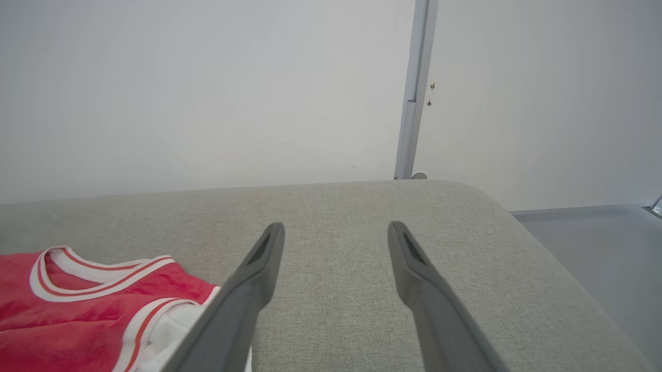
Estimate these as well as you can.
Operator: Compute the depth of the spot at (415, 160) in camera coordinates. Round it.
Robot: 69 centimetres
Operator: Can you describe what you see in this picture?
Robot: My two gripper fingers are open over a grey surface, with a red and white garment at the lower left and a pale wall behind.
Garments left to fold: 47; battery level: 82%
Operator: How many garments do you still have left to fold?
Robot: I have 47 garments left to fold.
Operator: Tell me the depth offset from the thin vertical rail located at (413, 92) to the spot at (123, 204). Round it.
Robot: -19 centimetres
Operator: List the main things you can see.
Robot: Garment, grey surface, wall, upright bar, gripper fingers.
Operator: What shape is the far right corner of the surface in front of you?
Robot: It is rounded.
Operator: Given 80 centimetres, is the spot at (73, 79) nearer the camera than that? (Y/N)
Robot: Y
